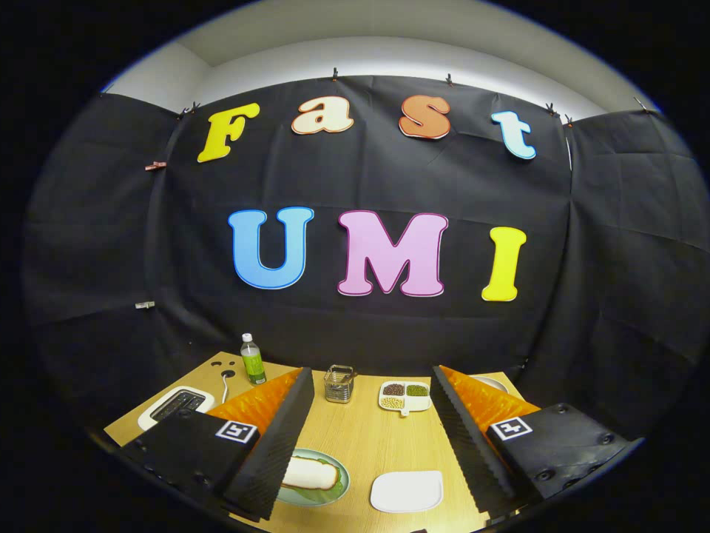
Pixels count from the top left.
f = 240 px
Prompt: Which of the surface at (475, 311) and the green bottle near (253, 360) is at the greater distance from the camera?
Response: Measured from the camera, the farther of the surface at (475, 311) and the green bottle near (253, 360) is the surface at (475, 311).

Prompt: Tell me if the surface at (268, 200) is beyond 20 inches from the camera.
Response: yes

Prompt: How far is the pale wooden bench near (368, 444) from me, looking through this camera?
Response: In this image, the depth of the pale wooden bench near (368, 444) is roughly 16.5 inches.

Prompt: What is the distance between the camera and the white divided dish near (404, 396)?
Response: The distance from the camera to the white divided dish near (404, 396) is 23.6 inches.

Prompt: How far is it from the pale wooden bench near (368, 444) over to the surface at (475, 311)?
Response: The surface at (475, 311) lies at a distance from the pale wooden bench near (368, 444) of about 23.9 inches.

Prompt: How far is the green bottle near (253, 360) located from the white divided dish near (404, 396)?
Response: As the crow flies, the green bottle near (253, 360) to the white divided dish near (404, 396) is 18.6 inches.

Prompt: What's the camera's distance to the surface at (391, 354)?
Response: Relative to the camera, the surface at (391, 354) sits at a depth of 31.7 inches.

